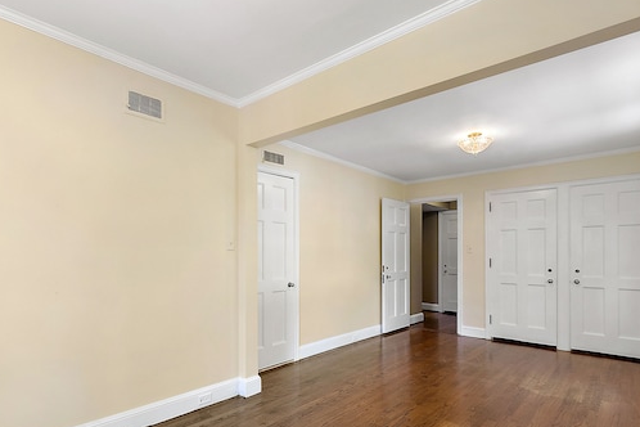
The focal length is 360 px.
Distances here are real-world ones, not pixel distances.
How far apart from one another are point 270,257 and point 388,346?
231 cm

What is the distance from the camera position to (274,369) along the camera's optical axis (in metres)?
4.02

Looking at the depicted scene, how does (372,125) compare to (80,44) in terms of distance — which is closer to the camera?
(80,44)

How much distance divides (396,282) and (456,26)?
15.2ft

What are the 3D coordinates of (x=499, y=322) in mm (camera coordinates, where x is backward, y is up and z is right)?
(-5604, -1695, 2756)

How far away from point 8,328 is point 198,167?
174 cm

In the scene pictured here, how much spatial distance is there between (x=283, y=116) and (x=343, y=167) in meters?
2.39

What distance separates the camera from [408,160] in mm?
5293

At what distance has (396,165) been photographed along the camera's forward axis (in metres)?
5.60

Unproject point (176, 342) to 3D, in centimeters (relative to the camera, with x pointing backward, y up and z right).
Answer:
(-282, -106, -118)

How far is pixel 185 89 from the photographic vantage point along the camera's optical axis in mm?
3072

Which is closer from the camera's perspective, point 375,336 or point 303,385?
point 303,385

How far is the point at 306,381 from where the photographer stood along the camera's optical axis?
144 inches

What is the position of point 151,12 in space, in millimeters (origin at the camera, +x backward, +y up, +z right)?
(-2191, 1199, -1020)

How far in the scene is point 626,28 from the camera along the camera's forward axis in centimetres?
177

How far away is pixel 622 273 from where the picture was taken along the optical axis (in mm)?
4781

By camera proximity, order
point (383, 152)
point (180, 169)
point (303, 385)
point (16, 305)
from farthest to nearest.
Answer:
point (383, 152), point (303, 385), point (180, 169), point (16, 305)

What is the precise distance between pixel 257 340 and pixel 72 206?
7.02 feet

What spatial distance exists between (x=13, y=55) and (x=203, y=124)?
1.33m

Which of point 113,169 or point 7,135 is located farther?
point 113,169

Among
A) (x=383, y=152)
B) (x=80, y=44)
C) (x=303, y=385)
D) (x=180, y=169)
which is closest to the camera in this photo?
(x=80, y=44)

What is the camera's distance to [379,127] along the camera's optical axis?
13.0 feet

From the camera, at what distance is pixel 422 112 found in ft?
11.6
